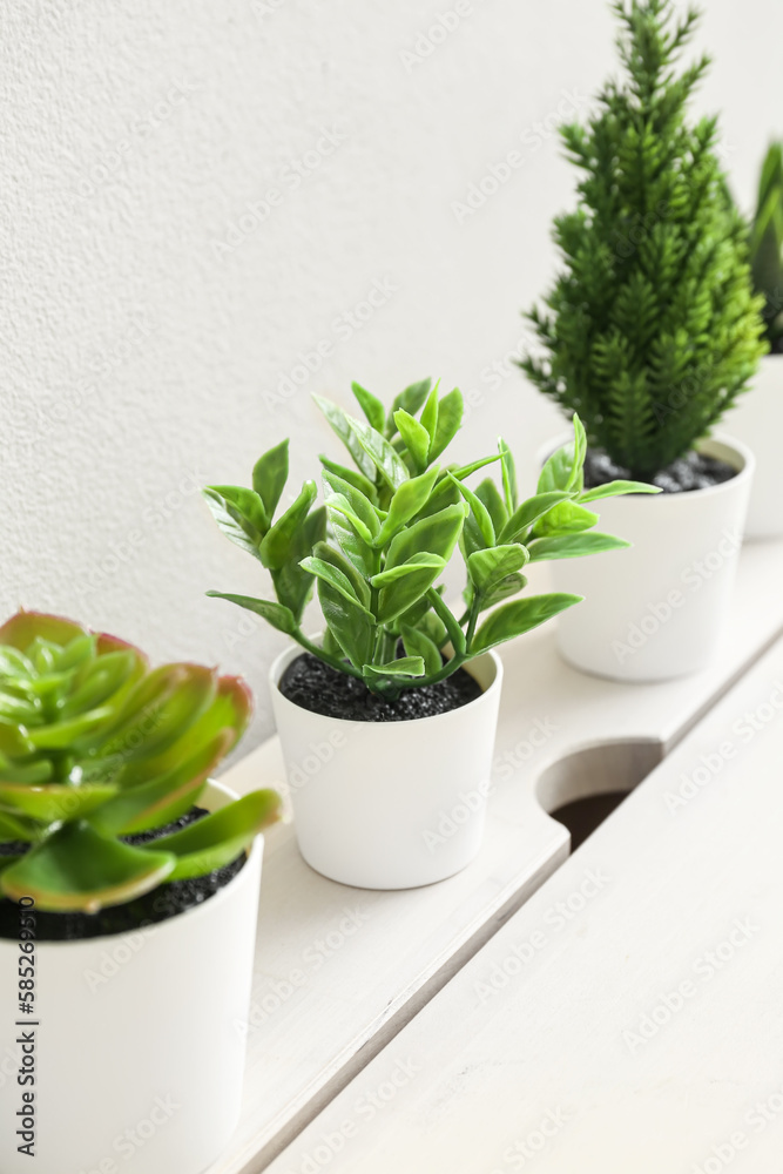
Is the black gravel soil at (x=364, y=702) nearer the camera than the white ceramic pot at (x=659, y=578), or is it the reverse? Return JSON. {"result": "black gravel soil"}
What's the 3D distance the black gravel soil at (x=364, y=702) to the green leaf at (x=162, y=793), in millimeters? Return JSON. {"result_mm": 107}
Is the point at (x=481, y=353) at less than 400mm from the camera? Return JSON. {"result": false}
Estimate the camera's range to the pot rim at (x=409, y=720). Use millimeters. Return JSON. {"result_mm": 485}
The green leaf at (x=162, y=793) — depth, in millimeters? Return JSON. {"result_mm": 403}
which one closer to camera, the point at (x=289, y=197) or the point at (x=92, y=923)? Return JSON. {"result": "point at (x=92, y=923)"}
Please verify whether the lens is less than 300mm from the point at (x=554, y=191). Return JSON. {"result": false}
